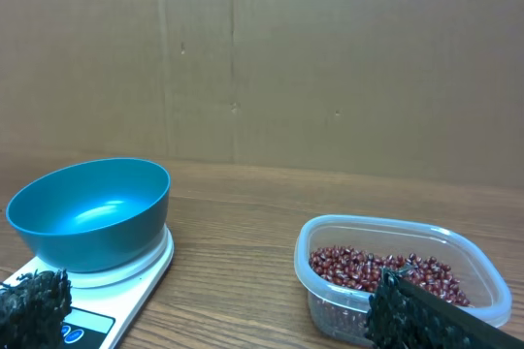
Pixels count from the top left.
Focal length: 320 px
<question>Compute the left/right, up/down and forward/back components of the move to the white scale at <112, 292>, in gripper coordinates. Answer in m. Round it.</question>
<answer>Left 0.11 metres, down 0.17 metres and forward 0.16 metres.</answer>
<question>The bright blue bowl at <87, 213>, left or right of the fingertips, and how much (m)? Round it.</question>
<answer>Left 0.18 metres.</answer>
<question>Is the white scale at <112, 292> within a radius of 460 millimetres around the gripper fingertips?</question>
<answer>Yes.</answer>
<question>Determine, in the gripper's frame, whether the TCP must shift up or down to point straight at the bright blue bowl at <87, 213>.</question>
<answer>Down.</answer>
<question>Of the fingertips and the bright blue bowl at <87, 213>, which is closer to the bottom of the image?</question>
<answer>The fingertips.</answer>
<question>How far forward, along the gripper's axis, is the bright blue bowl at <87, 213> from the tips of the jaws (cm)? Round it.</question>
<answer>Around 27 centimetres.</answer>
